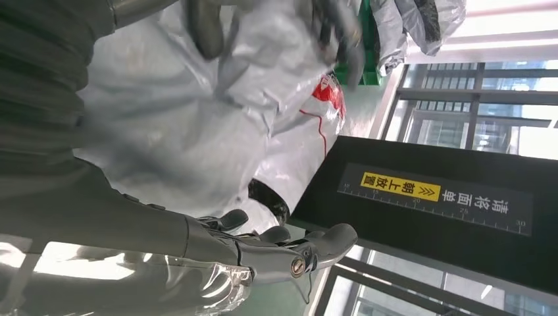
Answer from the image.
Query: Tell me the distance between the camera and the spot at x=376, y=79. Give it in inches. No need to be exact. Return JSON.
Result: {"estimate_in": 20}
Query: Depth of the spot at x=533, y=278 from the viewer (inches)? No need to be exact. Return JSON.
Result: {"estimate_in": 10}
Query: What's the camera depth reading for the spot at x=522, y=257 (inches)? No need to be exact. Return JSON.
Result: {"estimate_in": 10}
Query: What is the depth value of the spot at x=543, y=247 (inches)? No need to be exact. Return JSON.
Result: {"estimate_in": 10}
